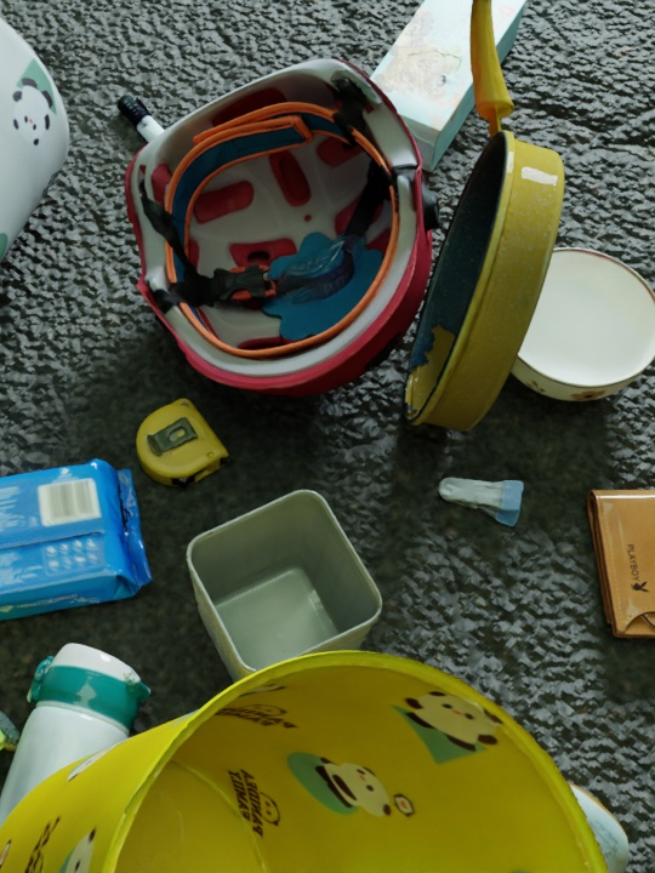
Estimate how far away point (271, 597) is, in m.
0.64
